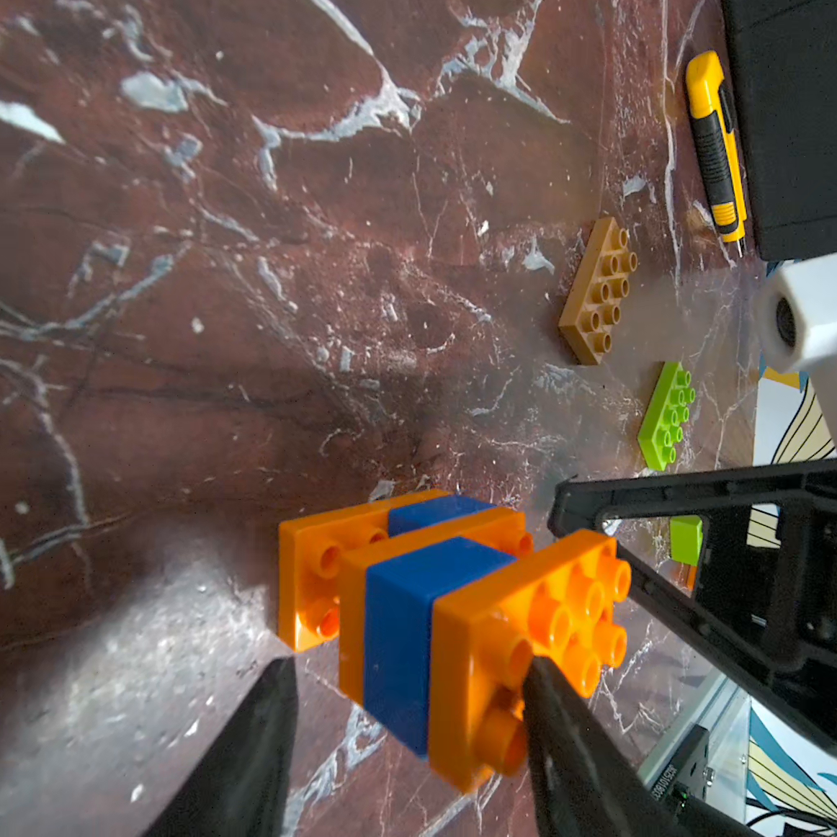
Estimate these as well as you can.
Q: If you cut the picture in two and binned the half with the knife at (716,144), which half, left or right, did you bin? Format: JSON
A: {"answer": "right"}
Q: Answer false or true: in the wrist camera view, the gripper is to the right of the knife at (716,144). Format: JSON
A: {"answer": "false"}
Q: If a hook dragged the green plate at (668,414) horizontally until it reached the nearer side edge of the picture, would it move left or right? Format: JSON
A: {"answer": "right"}
